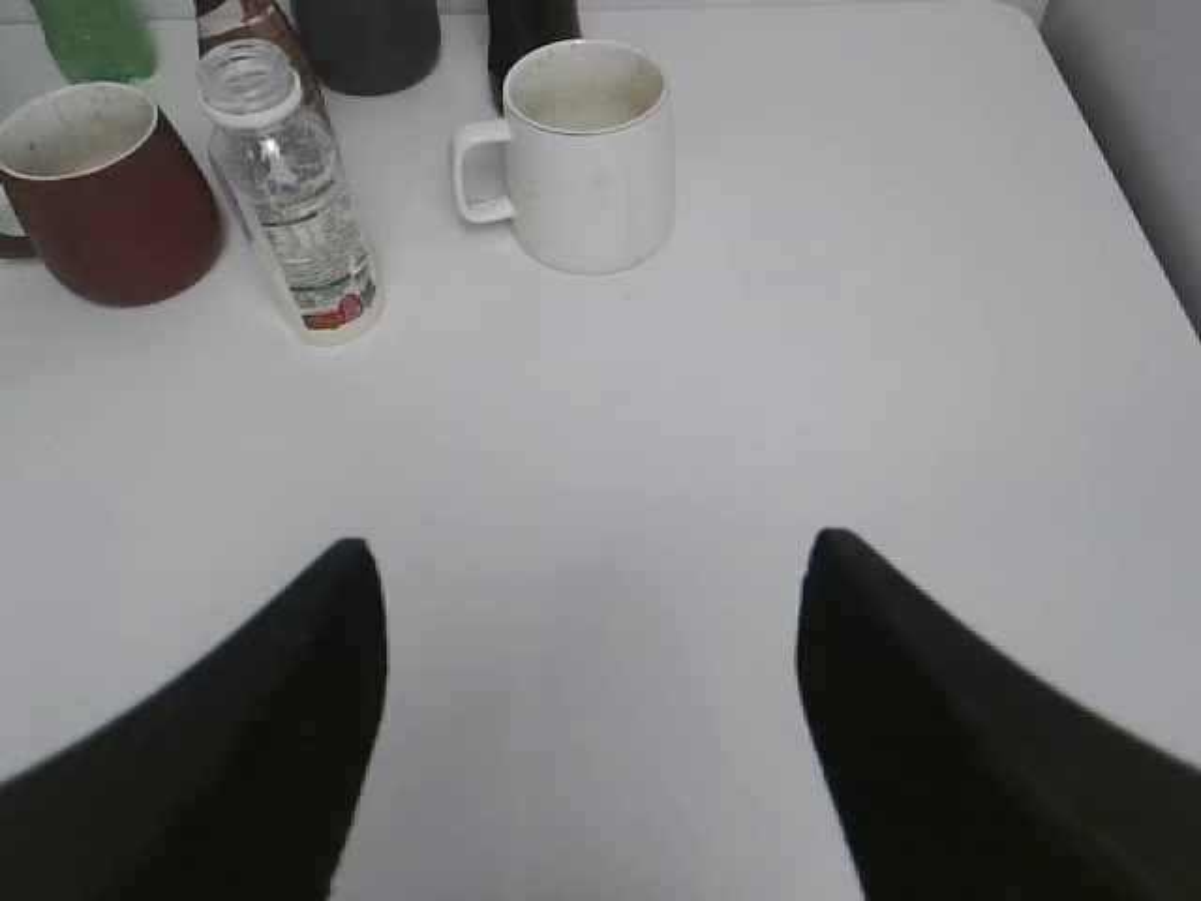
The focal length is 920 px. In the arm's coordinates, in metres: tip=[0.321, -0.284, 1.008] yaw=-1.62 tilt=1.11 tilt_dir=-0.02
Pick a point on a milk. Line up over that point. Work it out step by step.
Milk: pixel (303, 198)
Spot straight below the gripper: below the image
Error right in the image ≈ -0.127 m
Error up in the image ≈ 0.267 m
Image right, in the arm's axes = (cos(yaw), sin(yaw)) = (cos(-1.62), sin(-1.62)) = (-0.049, -0.999)
Image up, in the arm's axes = (-sin(yaw), cos(yaw)) = (0.999, -0.049)
Move = error right * image right + error up * image up = -0.127 * (-0.049, -0.999) + 0.267 * (0.999, -0.049) = (0.273, 0.114) m
Target = tip + move = (0.321, -0.284) + (0.273, 0.114) = (0.594, -0.170) m
Length of the move = sqrt(0.273^2 + 0.114^2) = 0.296 m
Lined up before the move (within 0.02 m)? 0.296 >= 0.02, so no
